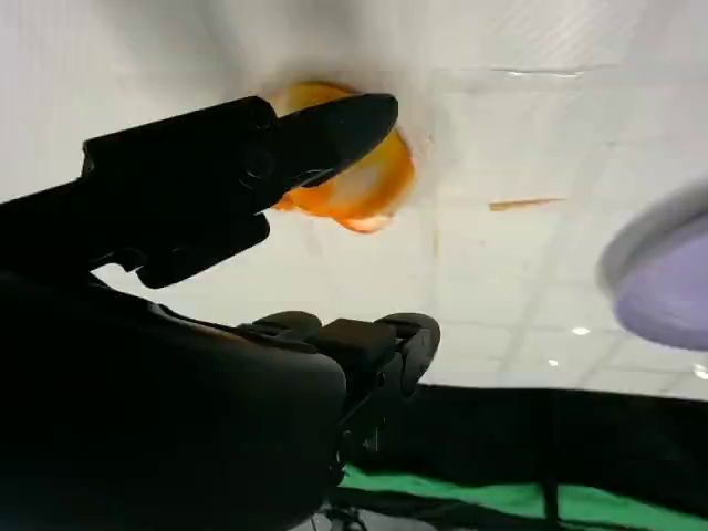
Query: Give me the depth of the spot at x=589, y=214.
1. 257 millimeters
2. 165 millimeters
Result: 1. 257 millimeters
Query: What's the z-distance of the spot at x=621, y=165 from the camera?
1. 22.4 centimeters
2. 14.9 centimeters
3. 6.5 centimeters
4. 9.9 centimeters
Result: 1. 22.4 centimeters
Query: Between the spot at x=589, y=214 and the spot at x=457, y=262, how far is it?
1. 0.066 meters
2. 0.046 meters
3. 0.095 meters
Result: 3. 0.095 meters
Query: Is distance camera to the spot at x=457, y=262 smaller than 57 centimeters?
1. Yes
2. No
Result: 1. Yes
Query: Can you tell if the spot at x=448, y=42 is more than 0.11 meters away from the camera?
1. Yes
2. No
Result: 1. Yes
